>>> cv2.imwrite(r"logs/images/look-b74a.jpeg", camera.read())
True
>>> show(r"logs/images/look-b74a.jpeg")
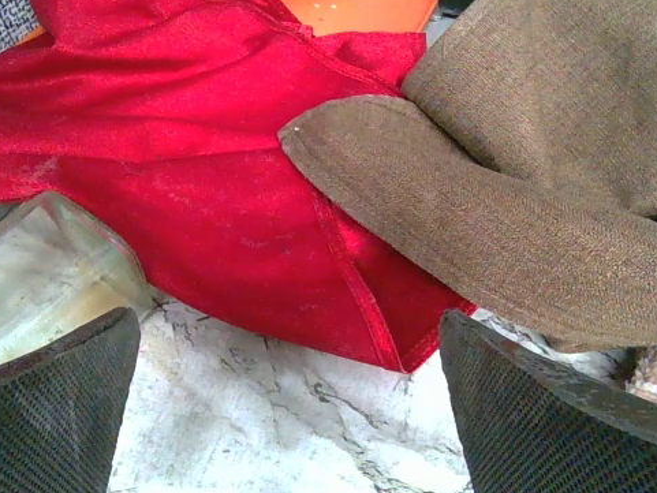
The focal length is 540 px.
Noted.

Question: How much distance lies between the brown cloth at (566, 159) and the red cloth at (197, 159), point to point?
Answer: My estimate is 18.6 cm.

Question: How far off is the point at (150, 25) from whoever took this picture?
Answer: Looks like 32.0 cm.

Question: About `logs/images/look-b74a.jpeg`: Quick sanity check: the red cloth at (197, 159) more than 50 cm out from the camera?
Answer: No

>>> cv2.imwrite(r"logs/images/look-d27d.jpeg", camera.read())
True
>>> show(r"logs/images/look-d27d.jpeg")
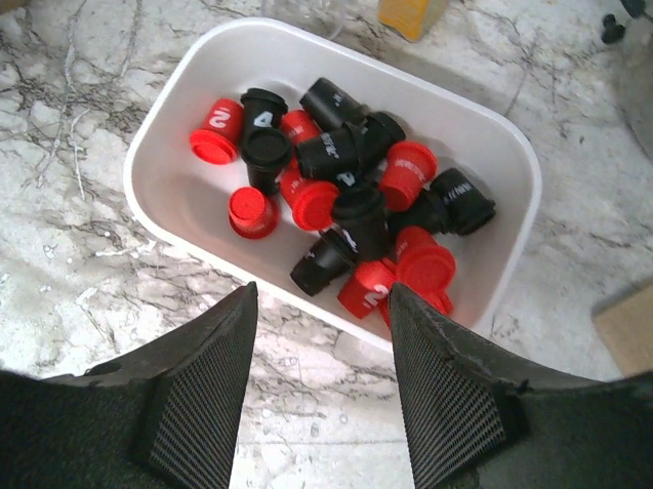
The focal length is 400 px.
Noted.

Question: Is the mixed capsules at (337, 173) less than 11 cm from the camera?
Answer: No

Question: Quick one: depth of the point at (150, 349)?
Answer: Its depth is about 8.7 cm.

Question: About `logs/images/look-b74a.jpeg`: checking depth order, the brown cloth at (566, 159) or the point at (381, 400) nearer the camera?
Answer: That would be the point at (381, 400).

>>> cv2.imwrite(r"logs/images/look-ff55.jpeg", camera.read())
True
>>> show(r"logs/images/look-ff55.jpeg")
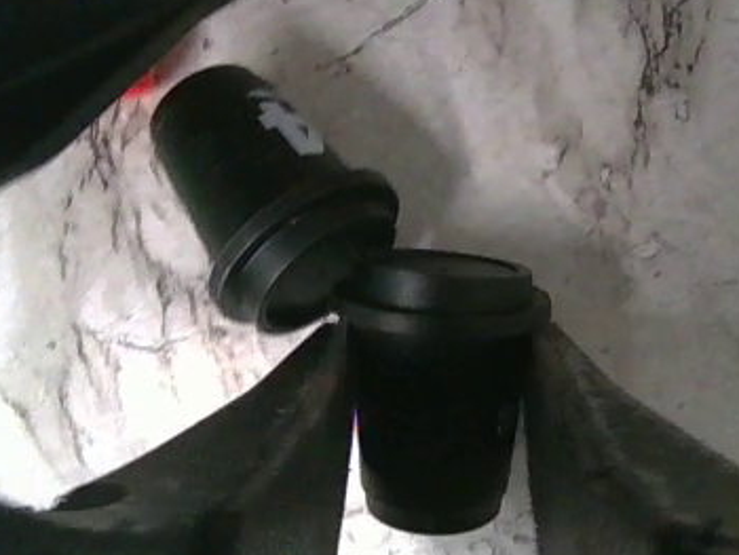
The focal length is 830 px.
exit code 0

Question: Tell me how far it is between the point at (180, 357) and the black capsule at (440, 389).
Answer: Estimated: 6.7 cm.

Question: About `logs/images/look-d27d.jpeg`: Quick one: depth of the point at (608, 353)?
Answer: Close to 28.5 cm.

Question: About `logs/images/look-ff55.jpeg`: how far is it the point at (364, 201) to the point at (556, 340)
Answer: Somewhere around 3.9 cm.

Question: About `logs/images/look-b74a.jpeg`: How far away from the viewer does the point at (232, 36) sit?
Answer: The depth is 32.8 cm.

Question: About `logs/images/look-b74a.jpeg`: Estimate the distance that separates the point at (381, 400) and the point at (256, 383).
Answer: My estimate is 5.3 cm.

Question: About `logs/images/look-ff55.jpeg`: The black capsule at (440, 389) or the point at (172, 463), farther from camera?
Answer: That would be the black capsule at (440, 389).

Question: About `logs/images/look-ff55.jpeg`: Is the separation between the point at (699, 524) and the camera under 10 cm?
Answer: Yes

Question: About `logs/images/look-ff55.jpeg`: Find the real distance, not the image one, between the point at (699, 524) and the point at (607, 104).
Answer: It's about 10.1 cm.

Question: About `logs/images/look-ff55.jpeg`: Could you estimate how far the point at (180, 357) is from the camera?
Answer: Looks like 17.4 cm.

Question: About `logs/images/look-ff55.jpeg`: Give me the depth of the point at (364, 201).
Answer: Its depth is about 13.8 cm.

